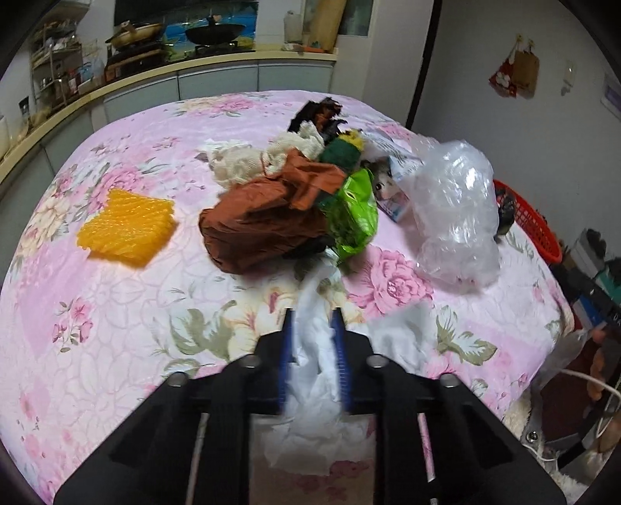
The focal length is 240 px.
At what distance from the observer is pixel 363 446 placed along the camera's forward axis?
0.080 m

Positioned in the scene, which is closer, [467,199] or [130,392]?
[130,392]

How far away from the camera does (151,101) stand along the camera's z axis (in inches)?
27.24

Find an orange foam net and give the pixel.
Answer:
(124, 229)

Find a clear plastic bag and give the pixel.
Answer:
(454, 210)

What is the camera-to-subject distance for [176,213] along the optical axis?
17.5 centimetres

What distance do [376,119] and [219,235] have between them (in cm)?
40.7

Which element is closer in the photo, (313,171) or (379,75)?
(313,171)

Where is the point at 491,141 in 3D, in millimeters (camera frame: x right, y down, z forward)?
(1525, -980, 1390)

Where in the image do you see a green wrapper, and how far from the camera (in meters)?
[355,212], 0.128 meters

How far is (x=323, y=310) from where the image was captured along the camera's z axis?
129mm

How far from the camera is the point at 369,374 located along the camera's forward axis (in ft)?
0.244

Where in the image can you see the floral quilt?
(117,311)

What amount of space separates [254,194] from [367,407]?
0.314 ft

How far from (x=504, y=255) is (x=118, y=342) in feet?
1.062

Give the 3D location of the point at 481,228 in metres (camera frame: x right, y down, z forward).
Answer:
(0.112, -0.019, 0.126)

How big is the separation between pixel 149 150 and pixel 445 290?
0.362 meters

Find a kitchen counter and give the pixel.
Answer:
[155,74]

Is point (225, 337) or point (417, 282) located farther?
point (417, 282)

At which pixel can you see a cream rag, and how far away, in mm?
[248,163], 161 mm

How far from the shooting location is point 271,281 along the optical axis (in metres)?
0.144

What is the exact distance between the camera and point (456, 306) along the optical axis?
0.458 feet

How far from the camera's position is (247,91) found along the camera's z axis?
0.870 meters
